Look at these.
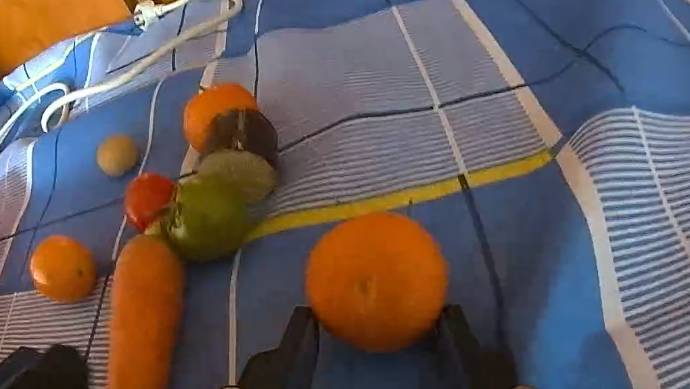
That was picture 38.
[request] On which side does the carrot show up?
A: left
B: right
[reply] A
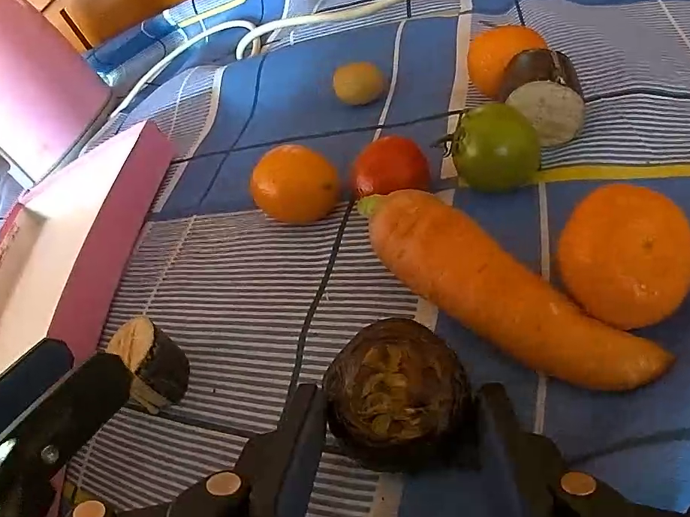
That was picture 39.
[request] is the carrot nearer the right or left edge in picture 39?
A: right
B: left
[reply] A
